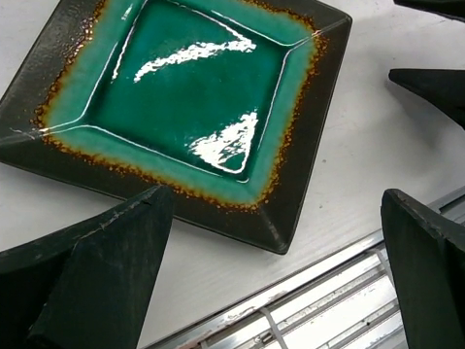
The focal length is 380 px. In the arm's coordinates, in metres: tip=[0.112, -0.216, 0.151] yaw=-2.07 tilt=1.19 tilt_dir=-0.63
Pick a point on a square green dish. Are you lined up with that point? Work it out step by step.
Square green dish: at (178, 71)
Spot straight below the gripper: (228, 225)
Error right in the image ≈ -0.042 m
Error up in the image ≈ 0.115 m
Image right, in the arm's axes = (cos(yaw), sin(yaw)) = (cos(-2.07), sin(-2.07)) = (-0.479, -0.878)
Image up, in the arm's axes = (-sin(yaw), cos(yaw)) = (0.878, -0.479)
Move = error right × image right + error up × image up = -0.042 × (-0.479, -0.878) + 0.115 × (0.878, -0.479) = (0.121, -0.018) m
New position = tip + move = (0.112, -0.216) + (0.121, -0.018) = (0.233, -0.234) m
Distance to move = √(0.121² + (-0.018)²) = 0.122 m
Lined up (within 0.02 m)? 0.122 ≥ 0.02, so no
